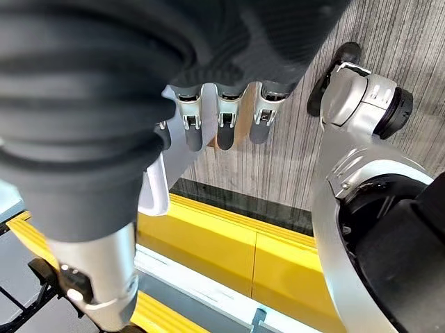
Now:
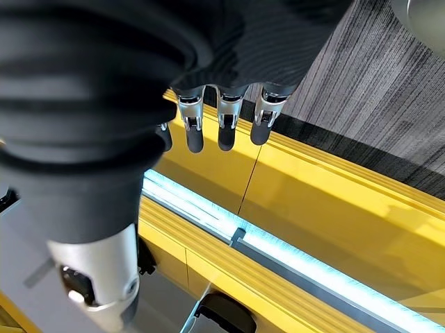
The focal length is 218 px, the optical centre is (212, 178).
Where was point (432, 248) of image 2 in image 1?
hidden
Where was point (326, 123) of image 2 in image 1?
[309, 207]
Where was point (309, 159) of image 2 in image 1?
[298, 245]
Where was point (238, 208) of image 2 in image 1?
[250, 292]
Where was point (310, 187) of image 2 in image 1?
[307, 269]
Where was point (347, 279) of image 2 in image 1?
out of view
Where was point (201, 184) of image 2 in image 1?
[214, 270]
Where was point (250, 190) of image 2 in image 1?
[256, 274]
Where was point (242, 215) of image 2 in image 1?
[255, 298]
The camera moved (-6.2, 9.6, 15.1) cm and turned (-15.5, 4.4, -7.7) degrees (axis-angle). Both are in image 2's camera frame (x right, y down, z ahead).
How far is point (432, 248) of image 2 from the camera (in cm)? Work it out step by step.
Match in image 1: hidden, so can't triangulate
Estimated depth ≈ 53.7 cm
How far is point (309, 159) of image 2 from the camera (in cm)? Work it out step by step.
Match in image 1: (298, 245)
Lens distortion: small
Without the rotation = (298, 245) rotated by (15.5, -4.4, 7.7) degrees = (270, 192)
Shift in x = 270 - 309 = -39 px
Pixels from centre = 270 - 212 = 58 px
Depth = (focal length × move right - pixels from centre × move ahead) / shift = (218 × (-6.2) - 58 × 15.1) / (-39) = (-1351.6 - 875.8) / (-39) = -2227.4 / (-39) = 57.1 cm
